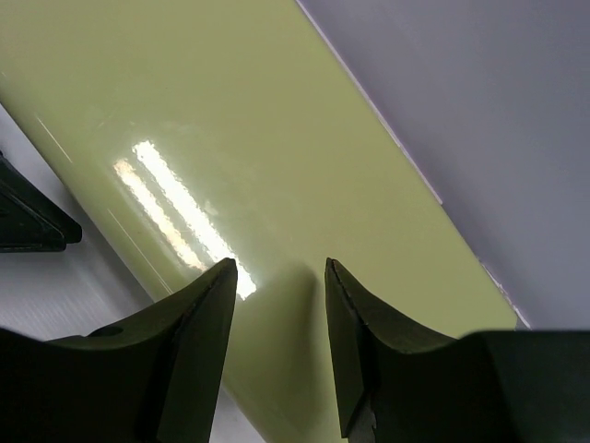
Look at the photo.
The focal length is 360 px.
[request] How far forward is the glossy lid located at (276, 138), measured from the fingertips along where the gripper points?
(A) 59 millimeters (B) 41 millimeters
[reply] (A)
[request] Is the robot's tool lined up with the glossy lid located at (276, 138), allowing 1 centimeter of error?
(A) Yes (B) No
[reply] (B)
